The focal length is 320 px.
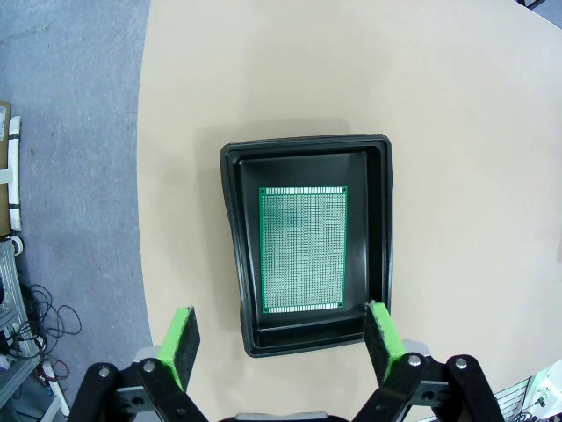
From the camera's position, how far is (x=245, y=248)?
0.262m

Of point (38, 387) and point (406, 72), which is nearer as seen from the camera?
point (406, 72)

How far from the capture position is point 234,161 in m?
0.239

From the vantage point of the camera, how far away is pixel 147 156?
0.256 meters

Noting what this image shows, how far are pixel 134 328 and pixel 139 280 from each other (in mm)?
235

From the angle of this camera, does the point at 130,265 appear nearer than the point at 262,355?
No

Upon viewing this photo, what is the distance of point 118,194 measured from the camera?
3.581 feet

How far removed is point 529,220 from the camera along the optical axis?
32.0 cm

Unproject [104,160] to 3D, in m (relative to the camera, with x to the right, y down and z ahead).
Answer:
(-0.667, -0.209, 1.061)

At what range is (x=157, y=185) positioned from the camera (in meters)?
0.262

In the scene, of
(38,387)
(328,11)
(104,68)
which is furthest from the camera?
(38,387)

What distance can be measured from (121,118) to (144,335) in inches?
35.08

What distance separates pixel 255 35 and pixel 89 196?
110.4 cm

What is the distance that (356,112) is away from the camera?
0.890 ft

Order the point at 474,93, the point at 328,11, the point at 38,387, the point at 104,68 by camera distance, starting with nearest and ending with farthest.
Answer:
1. the point at 328,11
2. the point at 474,93
3. the point at 104,68
4. the point at 38,387

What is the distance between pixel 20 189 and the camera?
1024 millimetres

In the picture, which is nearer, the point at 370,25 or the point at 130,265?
the point at 370,25

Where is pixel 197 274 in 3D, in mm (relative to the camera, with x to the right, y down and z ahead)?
(-77, 54, 280)

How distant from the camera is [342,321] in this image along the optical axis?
29.9 cm

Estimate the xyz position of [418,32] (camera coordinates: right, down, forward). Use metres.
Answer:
(0.140, -0.187, 0.263)

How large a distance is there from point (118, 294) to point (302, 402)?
1.093 m

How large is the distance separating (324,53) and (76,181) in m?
1.162

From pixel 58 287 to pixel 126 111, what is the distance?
819mm
